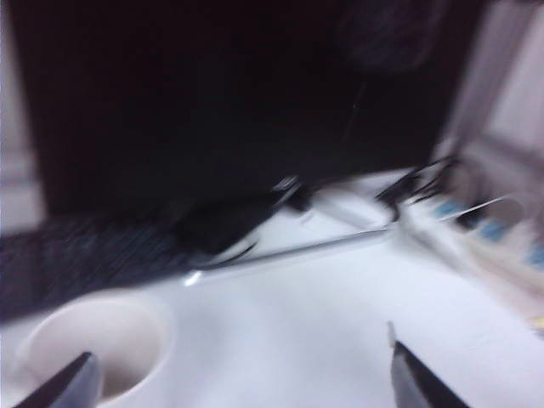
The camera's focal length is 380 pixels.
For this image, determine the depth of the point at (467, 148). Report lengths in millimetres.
Depth: 803 millimetres.
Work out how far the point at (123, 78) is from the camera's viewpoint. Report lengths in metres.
The depth is 0.350 metres.
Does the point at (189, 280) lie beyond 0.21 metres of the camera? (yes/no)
yes
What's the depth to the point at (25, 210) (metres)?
Its depth is about 0.470 metres.
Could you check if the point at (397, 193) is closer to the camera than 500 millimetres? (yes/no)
no
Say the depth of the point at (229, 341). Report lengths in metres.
0.398 metres.
